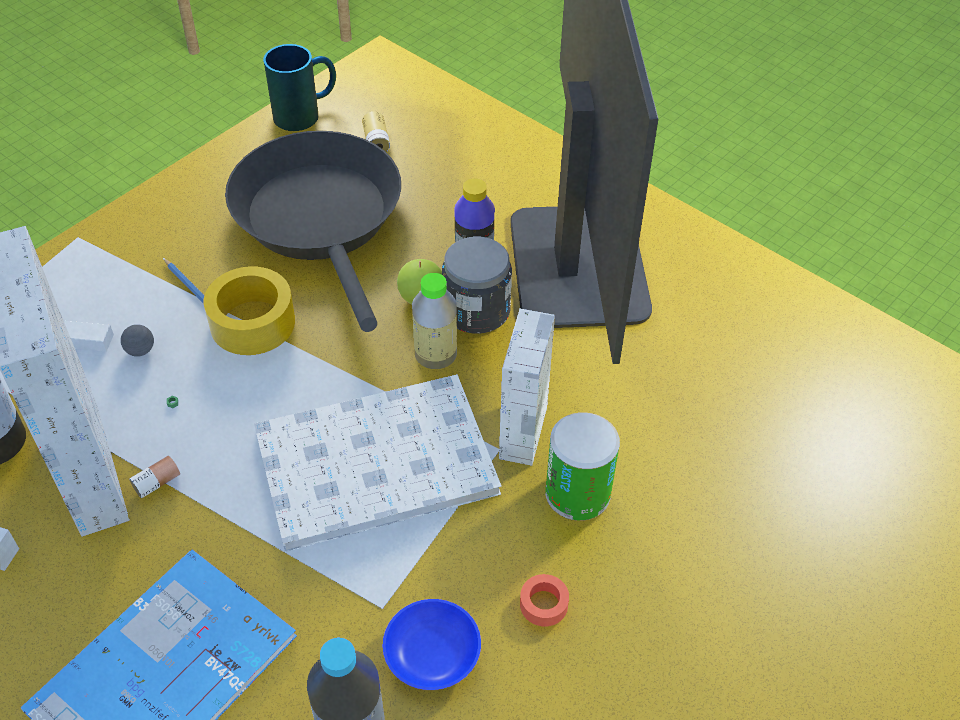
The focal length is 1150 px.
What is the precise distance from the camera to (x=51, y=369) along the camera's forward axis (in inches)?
42.23

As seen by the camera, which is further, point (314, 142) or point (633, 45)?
point (314, 142)

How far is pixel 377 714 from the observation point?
41.33 inches

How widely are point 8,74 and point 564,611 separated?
2251mm

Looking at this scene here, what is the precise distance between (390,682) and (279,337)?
47.5cm

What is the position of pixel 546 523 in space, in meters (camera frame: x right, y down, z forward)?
(0.074, 0.183, 1.288)

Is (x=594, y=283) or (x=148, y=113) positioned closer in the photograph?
(x=594, y=283)

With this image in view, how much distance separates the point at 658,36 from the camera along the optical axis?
2.942 metres

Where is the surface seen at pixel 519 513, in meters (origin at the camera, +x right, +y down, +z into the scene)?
(0.044, 0.172, 1.296)

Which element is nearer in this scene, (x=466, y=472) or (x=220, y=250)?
(x=466, y=472)

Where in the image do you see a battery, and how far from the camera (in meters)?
[376, 130], 1.673 meters

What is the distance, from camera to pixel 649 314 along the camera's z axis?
4.855 feet

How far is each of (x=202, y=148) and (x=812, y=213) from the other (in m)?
1.405

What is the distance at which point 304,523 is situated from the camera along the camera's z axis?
1263 mm

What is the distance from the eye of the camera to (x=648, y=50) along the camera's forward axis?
9.526 feet

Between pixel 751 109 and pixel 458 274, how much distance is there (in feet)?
5.223

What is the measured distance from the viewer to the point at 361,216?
1599 mm

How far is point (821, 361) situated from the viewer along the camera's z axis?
144.3cm
